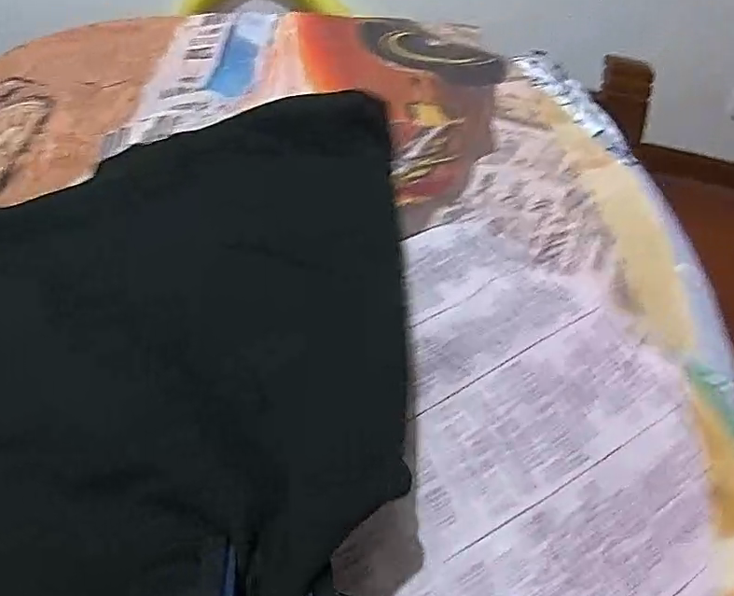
Input: I'd like the distance from the camera to pixel (551, 494). Report lengths in meters.
Output: 0.151 metres
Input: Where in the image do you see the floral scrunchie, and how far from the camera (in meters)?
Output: can't see any floral scrunchie
Input: Find a black garment. Give the pixel, then the depth in meters.
Output: (89, 377), 0.169 metres
